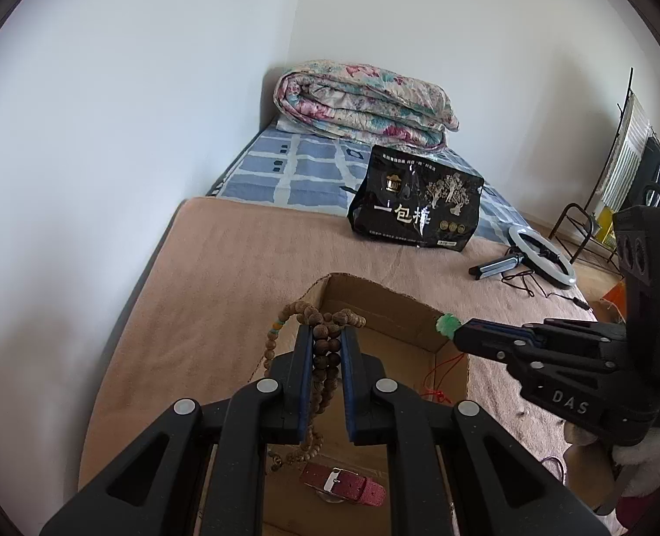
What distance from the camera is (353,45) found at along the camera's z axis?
1.039 meters

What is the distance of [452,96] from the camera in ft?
3.976

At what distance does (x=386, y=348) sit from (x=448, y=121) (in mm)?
981

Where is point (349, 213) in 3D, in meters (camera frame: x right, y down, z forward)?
(0.035, -0.095, 0.463)

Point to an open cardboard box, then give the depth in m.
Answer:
(381, 296), 0.284 m

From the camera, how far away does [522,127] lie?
1.274 meters

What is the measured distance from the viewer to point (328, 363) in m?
0.114

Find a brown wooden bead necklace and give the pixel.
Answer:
(324, 352)

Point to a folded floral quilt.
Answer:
(363,104)

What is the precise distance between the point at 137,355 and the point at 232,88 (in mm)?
590

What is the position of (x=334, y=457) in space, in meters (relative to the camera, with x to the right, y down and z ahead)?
(0.005, 0.166, 0.194)

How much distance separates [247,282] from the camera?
0.330 m

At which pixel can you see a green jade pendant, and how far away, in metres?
[447,324], 0.176 metres

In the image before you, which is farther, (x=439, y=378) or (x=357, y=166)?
(x=357, y=166)

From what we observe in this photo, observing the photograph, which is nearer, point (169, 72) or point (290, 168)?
point (169, 72)

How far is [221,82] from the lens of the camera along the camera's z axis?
430mm

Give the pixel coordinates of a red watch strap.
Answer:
(344, 487)

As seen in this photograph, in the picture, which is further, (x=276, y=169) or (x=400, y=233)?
(x=276, y=169)

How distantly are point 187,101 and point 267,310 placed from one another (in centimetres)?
35.3

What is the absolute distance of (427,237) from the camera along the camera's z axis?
45.0 centimetres

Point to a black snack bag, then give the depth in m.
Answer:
[416,213], 0.431 m

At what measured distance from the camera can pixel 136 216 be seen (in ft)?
0.898

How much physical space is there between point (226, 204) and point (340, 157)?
0.481 metres
